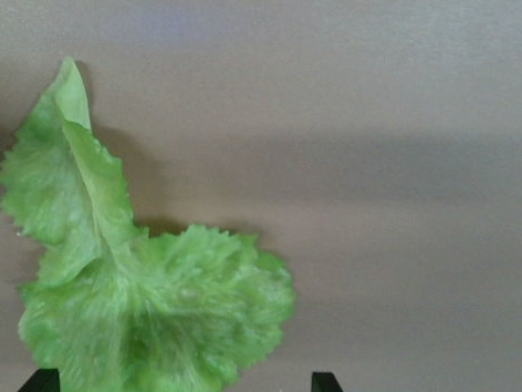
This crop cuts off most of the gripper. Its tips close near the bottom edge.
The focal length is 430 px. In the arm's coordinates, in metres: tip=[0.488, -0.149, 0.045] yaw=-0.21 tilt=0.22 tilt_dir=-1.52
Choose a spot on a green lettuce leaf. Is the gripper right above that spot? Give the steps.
Green lettuce leaf: pixel (146, 320)
Spot straight below the gripper: (188, 324)
Error right in the image ≈ -0.019 m
Error up in the image ≈ 0.004 m
Image right, in the arm's axes = (cos(yaw), sin(yaw)) = (cos(-0.21), sin(-0.21)) = (0.978, -0.208)
Image up, in the arm's axes = (-sin(yaw), cos(yaw)) = (0.208, 0.978)
Move = error right × image right + error up × image up = -0.019 × (0.978, -0.208) + 0.004 × (0.208, 0.978) = (-0.018, 0.008) m
Goal = tip + move = (0.488, -0.149) + (-0.018, 0.008) = (0.470, -0.141) m
Distance to move = √((-0.018)² + 0.008²) = 0.01970 m
Lined up (within 0.02 m)? 0.01970 < 0.02, so yes
